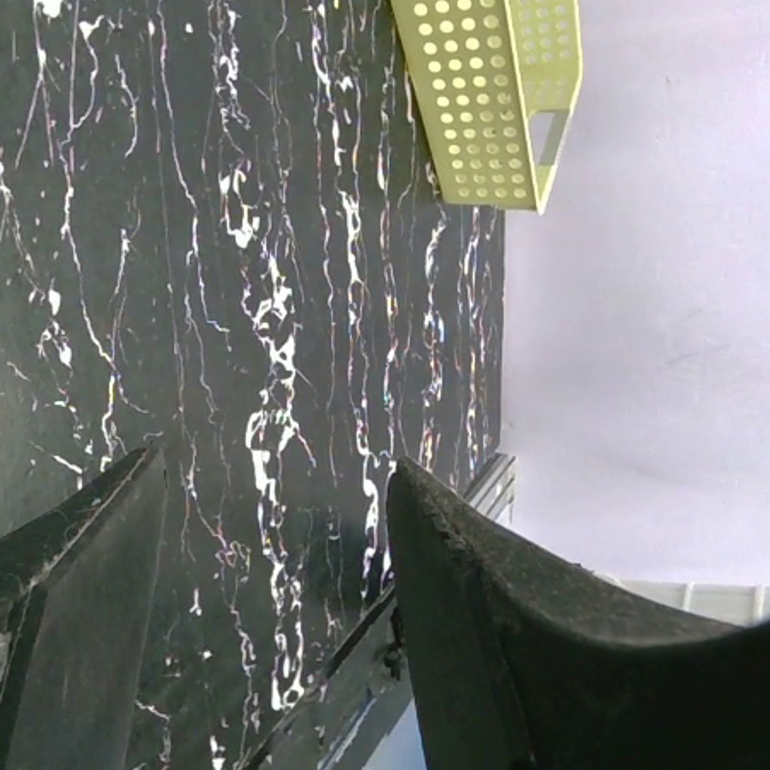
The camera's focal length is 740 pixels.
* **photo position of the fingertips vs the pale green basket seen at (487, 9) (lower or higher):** lower
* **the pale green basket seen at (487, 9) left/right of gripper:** right
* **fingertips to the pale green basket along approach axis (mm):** 414
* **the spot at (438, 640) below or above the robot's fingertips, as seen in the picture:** below
